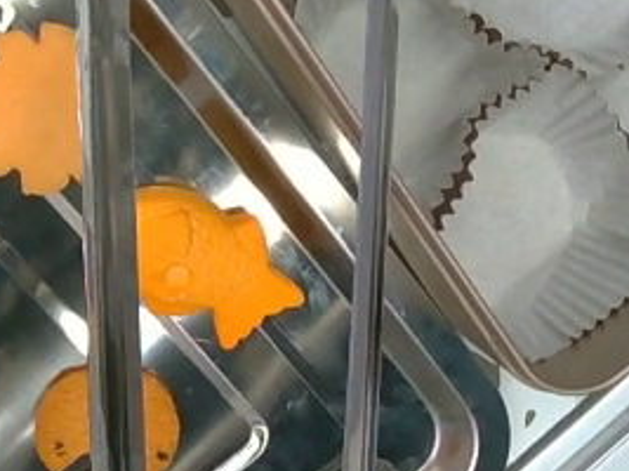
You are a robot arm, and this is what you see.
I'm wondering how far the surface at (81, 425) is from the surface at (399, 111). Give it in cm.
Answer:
13.0cm
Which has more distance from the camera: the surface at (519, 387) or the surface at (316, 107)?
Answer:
The surface at (519, 387)
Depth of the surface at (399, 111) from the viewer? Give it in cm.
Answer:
26.4cm
